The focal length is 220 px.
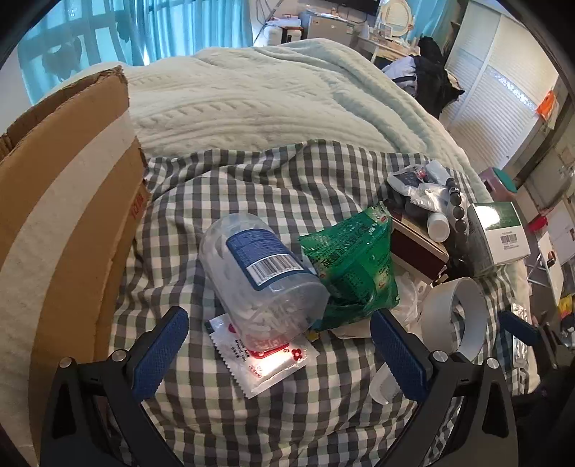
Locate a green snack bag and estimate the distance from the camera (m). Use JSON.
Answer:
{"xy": [354, 262], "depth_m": 0.119}

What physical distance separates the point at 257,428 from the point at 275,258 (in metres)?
0.138

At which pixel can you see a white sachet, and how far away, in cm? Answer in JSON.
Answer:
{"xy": [266, 363], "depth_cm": 13.6}

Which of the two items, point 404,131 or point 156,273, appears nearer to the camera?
point 156,273

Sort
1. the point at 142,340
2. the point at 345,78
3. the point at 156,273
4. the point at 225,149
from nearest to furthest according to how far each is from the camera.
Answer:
the point at 142,340, the point at 156,273, the point at 225,149, the point at 345,78

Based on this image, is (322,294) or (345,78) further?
(345,78)

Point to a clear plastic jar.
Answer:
(257, 274)

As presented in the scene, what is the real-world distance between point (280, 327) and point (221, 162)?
185mm

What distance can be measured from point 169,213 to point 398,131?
1.128 ft

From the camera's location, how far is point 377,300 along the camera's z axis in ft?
0.417

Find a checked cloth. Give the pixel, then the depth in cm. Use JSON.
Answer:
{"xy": [252, 406], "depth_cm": 12.5}

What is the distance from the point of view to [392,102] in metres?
0.333

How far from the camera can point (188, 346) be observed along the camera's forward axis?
132 millimetres

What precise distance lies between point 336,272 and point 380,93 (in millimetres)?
440

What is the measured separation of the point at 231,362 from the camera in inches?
5.21

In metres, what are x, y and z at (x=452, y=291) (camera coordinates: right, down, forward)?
(0.135, 0.035, 0.130)

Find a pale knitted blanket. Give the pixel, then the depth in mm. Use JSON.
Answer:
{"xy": [258, 96], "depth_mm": 256}

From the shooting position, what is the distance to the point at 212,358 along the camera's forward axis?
0.433 ft

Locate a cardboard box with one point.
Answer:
(68, 200)

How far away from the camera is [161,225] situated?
0.641 ft

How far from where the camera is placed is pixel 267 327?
0.425 feet

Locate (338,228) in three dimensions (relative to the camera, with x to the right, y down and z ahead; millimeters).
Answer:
(36, -11, 133)

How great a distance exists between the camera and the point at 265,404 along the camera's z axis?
0.127 m
